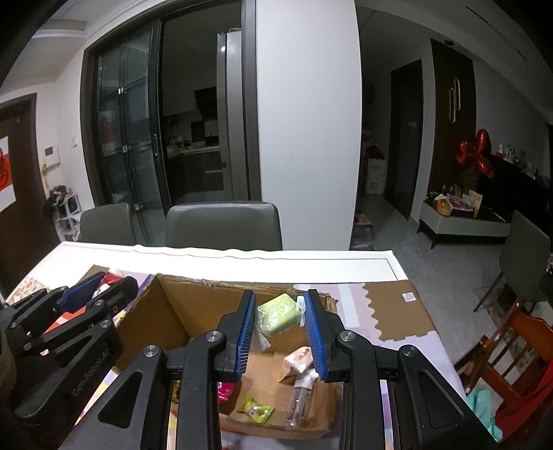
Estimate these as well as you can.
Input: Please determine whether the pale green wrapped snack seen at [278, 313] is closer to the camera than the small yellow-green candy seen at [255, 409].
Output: yes
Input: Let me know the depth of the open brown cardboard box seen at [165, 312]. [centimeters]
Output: 26.9 centimeters
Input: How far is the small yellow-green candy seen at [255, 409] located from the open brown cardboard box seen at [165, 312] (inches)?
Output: 7.4 inches
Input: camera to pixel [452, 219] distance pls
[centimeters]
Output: 160.9 centimeters
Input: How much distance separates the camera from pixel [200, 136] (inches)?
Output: 126.2 inches
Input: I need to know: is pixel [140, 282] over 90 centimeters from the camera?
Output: no
